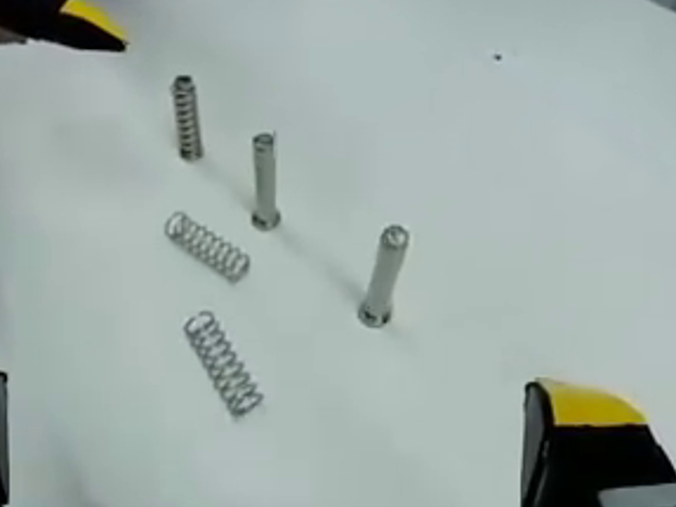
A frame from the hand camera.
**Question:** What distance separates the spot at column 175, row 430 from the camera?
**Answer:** ~19.9 cm

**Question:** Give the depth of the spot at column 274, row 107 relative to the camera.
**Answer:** ~37.0 cm

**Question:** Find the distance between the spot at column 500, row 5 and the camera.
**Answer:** ~58.5 cm

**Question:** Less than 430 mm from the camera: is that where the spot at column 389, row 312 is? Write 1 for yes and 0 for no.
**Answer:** 1

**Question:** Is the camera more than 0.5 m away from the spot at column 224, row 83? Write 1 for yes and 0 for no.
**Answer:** 0

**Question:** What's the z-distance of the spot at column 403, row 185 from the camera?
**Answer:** ~32.0 cm

